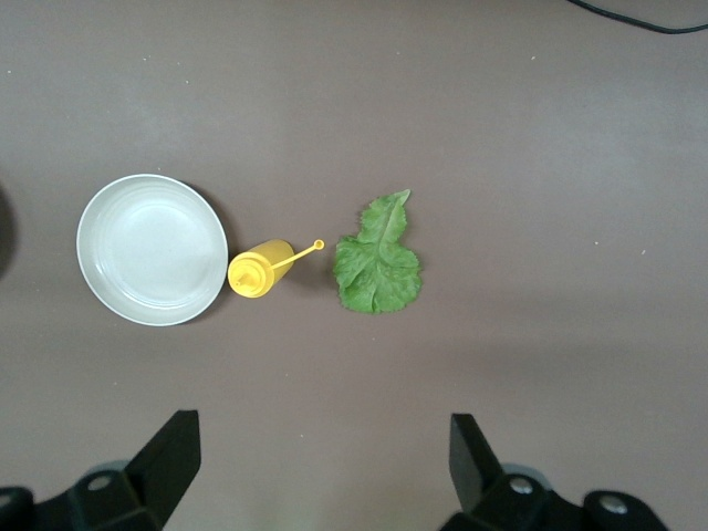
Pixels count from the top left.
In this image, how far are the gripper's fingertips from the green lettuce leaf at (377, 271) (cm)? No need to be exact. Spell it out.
Forty centimetres

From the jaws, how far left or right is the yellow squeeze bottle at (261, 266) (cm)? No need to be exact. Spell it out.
Left: eight centimetres

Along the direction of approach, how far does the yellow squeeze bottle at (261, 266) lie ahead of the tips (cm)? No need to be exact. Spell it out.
Twenty-seven centimetres

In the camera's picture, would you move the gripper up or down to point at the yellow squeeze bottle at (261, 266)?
Up

